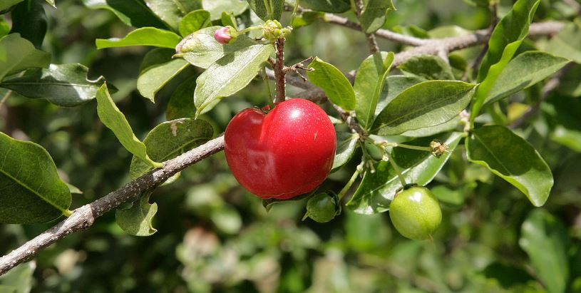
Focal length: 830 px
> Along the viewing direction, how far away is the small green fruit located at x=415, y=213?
Around 7 inches.
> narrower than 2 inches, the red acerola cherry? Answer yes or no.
Yes.
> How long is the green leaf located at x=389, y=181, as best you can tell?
Around 1 inch.
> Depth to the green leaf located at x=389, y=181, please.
Around 7 inches.
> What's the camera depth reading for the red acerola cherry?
Around 6 inches.
